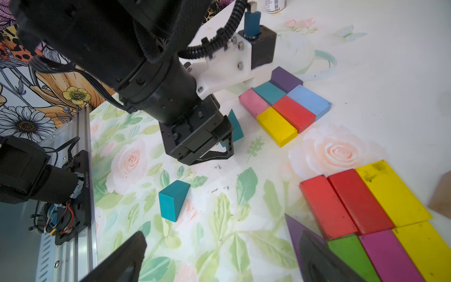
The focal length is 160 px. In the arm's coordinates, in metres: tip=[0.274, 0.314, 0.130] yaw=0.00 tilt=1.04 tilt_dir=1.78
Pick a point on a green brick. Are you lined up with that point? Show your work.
Green brick: at (346, 247)
Going straight down, the gripper lands at: (255, 243)
Error right in the image ≈ 0.090 m
Error up in the image ≈ -0.003 m
Image right, in the arm's axes = (cos(yaw), sin(yaw)) = (cos(0.00), sin(0.00)) = (1.000, 0.000)
Image up, in the arm's axes = (-sin(yaw), cos(yaw)) = (0.000, 1.000)
Move = error right · image right + error up · image up = 0.090 · (1.000, 0.000) + (-0.003) · (0.000, 1.000) = (0.090, -0.003) m
Goal = tip + move = (0.274, 0.314) + (0.090, -0.003) = (0.364, 0.311) m
Length of the move = √(0.090² + (-0.003)²) = 0.090 m
Lined up (within 0.02 m)? 0.090 ≥ 0.02, so no
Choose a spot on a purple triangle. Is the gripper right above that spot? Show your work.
Purple triangle: at (296, 229)
Going straight down, the gripper lands at: (255, 243)
Error right in the image ≈ 0.048 m
Error up in the image ≈ 0.011 m
Image right, in the arm's axes = (cos(yaw), sin(yaw)) = (cos(0.00), sin(0.00)) = (1.000, 0.000)
Image up, in the arm's axes = (-sin(yaw), cos(yaw)) = (0.000, 1.000)
Move = error right · image right + error up · image up = 0.048 · (1.000, 0.000) + 0.011 · (0.000, 1.000) = (0.048, 0.011) m
Goal = tip + move = (0.274, 0.314) + (0.048, 0.011) = (0.322, 0.325) m
Length of the move = √(0.048² + 0.011²) = 0.049 m
Lined up (within 0.02 m)? 0.049 ≥ 0.02, so no
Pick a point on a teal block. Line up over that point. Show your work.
Teal block: at (173, 195)
Going straight down, the gripper lands at: (255, 243)
Error right in the image ≈ -0.109 m
Error up in the image ≈ 0.057 m
Image right, in the arm's axes = (cos(yaw), sin(yaw)) = (cos(0.00), sin(0.00)) = (1.000, 0.000)
Image up, in the arm's axes = (-sin(yaw), cos(yaw)) = (0.000, 1.000)
Move = error right · image right + error up · image up = -0.109 · (1.000, 0.000) + 0.057 · (0.000, 1.000) = (-0.109, 0.057) m
Goal = tip + move = (0.274, 0.314) + (-0.109, 0.057) = (0.165, 0.371) m
Length of the move = √((-0.109)² + 0.057²) = 0.123 m
Lined up before moving (within 0.02 m)? 0.123 ≥ 0.02, so no
